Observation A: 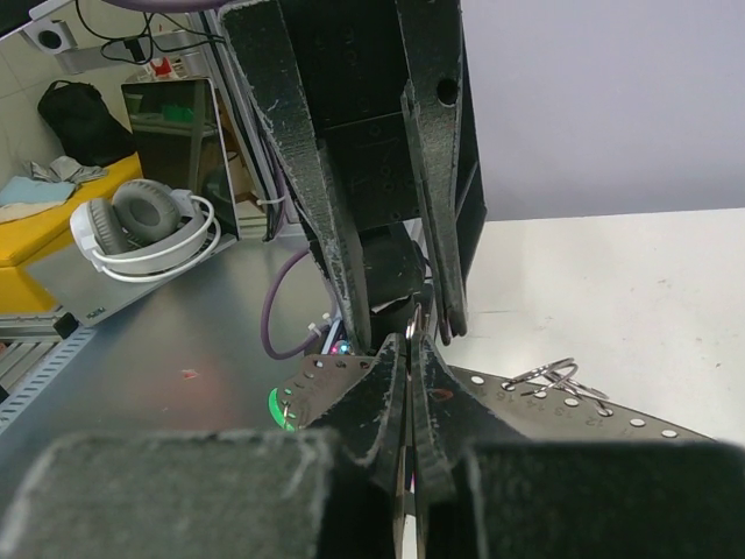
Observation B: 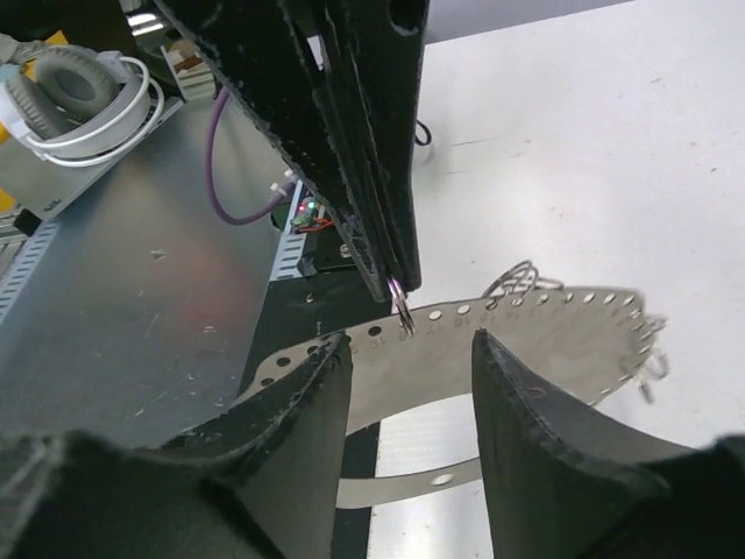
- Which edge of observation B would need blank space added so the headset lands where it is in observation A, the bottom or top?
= top
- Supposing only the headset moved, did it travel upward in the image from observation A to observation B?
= yes
